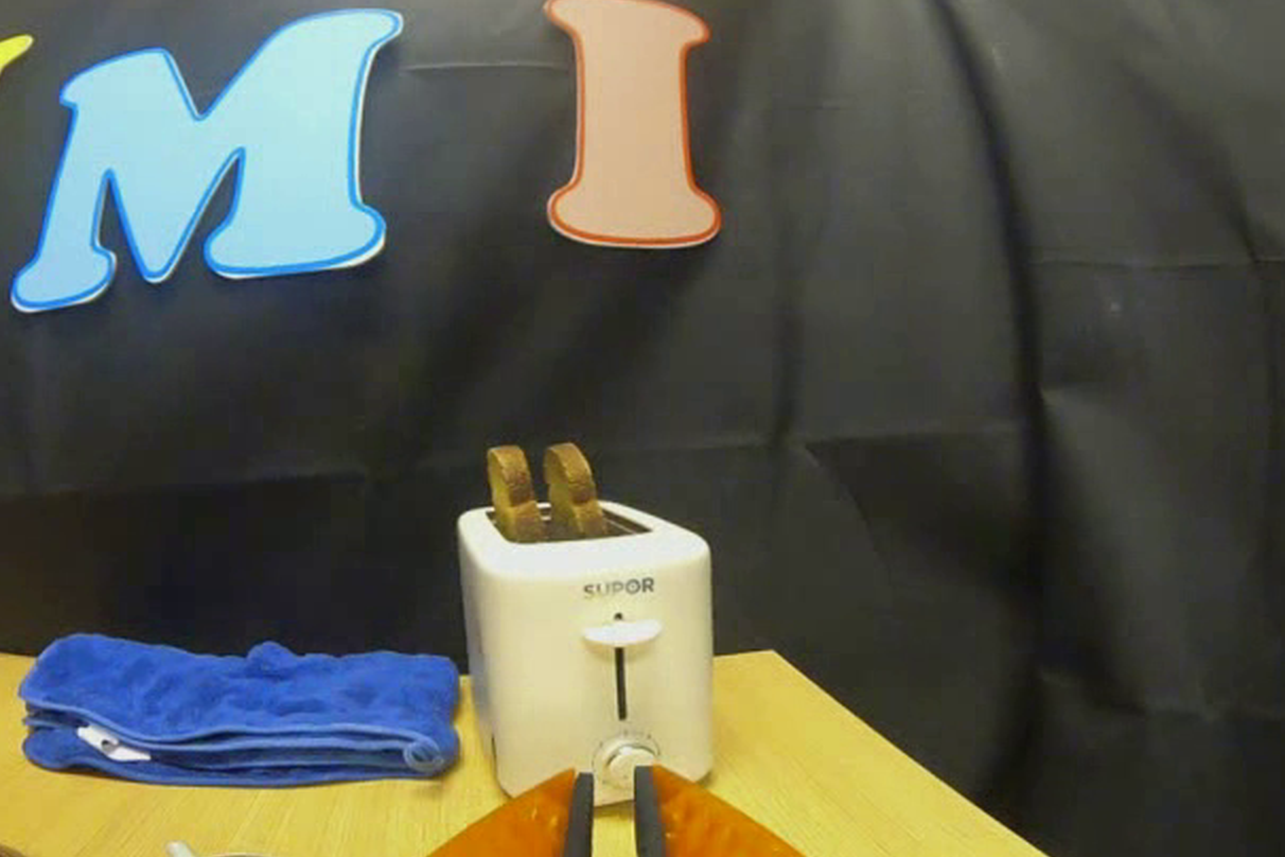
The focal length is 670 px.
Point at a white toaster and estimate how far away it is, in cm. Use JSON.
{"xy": [588, 611], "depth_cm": 31.0}
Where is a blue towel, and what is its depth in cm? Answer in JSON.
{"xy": [268, 718], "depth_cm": 36.9}
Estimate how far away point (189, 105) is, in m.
0.434
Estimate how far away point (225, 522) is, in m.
0.481
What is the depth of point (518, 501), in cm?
39.5
